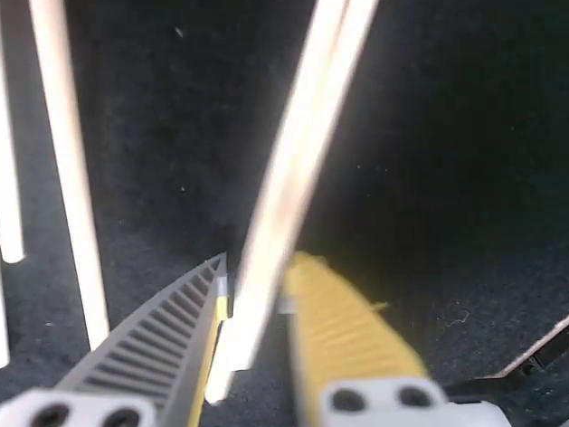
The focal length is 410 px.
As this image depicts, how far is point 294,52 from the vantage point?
0.104m

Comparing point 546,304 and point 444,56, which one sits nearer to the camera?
point 444,56

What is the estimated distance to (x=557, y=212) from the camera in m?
0.128

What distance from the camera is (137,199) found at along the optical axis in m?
0.122

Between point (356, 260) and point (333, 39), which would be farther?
point (356, 260)

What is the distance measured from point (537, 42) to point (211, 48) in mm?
82

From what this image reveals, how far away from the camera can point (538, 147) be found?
0.387 ft

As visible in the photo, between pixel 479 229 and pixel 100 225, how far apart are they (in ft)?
0.385

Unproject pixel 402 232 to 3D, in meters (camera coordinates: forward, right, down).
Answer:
(0.130, 0.037, 0.006)

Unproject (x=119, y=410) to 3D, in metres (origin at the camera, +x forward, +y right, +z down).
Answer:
(0.069, -0.028, 0.033)

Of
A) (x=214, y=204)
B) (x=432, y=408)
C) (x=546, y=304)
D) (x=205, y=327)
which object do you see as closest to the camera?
(x=432, y=408)

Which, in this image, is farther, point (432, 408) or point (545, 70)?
point (545, 70)

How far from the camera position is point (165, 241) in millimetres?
129

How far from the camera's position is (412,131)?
11.5cm

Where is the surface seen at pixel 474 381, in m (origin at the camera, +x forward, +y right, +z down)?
(0.162, 0.073, 0.064)

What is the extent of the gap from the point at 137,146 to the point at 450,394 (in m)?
0.147

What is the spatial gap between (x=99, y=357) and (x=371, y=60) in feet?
0.307

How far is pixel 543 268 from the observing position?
13.8 cm

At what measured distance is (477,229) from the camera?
5.12 inches

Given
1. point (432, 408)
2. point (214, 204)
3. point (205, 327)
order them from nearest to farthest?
point (432, 408), point (205, 327), point (214, 204)

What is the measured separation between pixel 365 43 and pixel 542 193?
0.070m

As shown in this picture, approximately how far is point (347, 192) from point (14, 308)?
0.119 m

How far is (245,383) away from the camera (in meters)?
0.167
